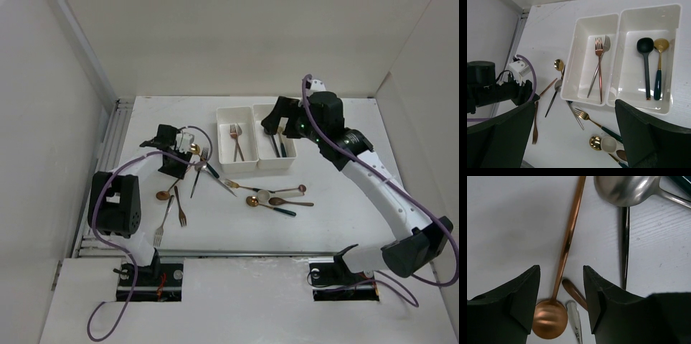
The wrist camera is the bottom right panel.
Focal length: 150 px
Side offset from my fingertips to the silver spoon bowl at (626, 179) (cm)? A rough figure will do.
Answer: 5 centimeters right
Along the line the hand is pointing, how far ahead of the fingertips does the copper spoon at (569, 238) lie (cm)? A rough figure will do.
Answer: 3 centimeters
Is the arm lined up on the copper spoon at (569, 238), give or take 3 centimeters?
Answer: yes
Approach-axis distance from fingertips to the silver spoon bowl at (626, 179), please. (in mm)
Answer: 41 millimeters
